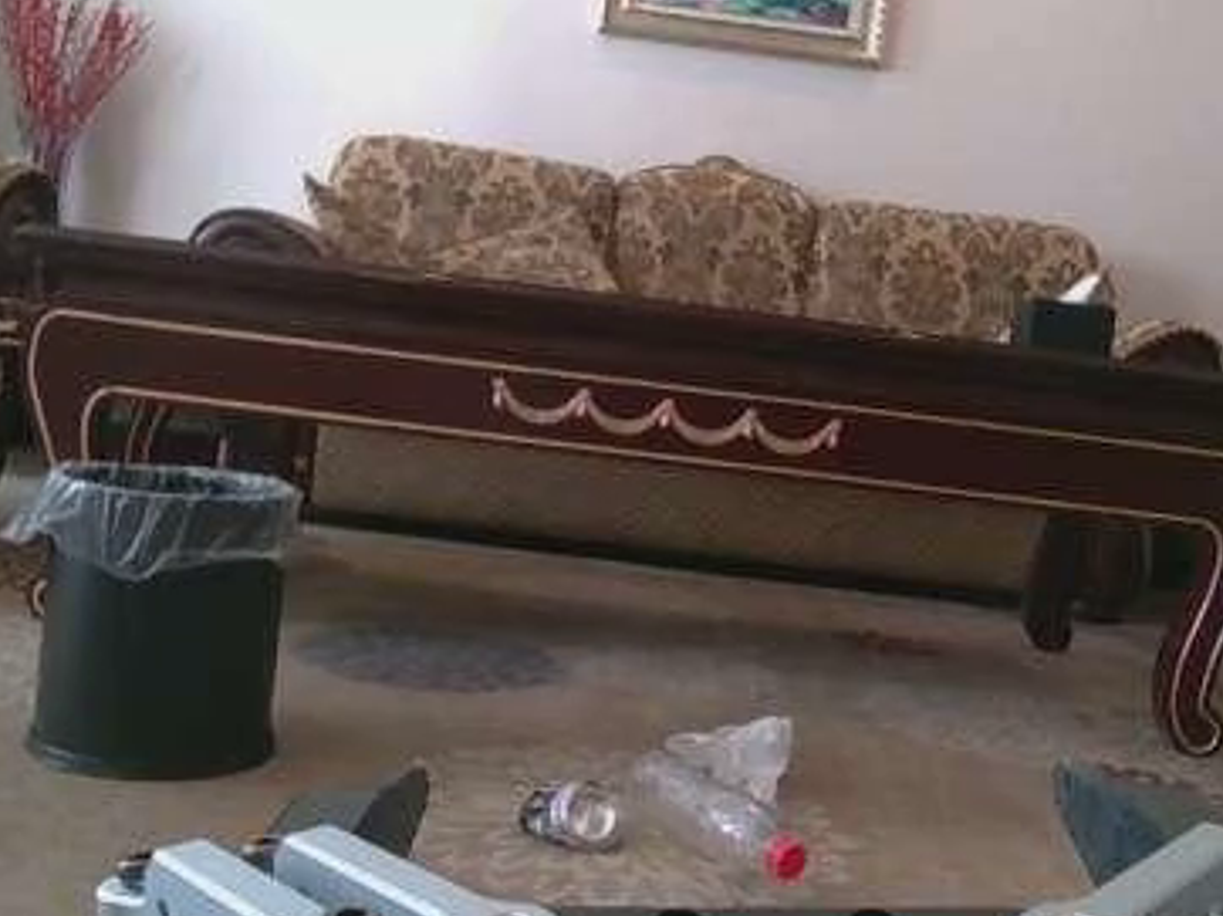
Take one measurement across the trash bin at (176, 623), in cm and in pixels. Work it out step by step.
Actual span ≈ 20.3 cm
Opposite edges: (43, 615), (279, 630)
Span in the image = sqrt((279 - 43)^2 + (630 - 615)^2) = 236 px
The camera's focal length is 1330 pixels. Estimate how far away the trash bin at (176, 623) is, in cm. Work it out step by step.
Depth = focal length * actual span / span in the image = 1330 * 20.3 / 236 = 114.4 cm
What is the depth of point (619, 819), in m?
1.160
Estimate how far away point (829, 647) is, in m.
2.215
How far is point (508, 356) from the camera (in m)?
1.706
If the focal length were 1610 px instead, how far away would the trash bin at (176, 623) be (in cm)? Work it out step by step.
Depth = focal length * actual span / span in the image = 1610 * 20.3 / 236 = 138.5 cm
